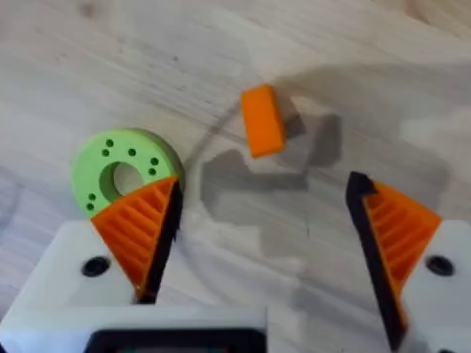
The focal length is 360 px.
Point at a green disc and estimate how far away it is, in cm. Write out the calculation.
Position in the image: (131, 146)
Endpoints: (72, 182), (173, 151)
Size in the image = √((173 − 72)² + (182 − 151)²) = 106 px
True size ≈ 8.7 cm
Depth = focal length × true size ÷ size in the image = 360 × 8.7 ÷ 106 = 29.5 cm
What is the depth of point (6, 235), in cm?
33.0
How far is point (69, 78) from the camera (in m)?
0.295
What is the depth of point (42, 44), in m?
0.292
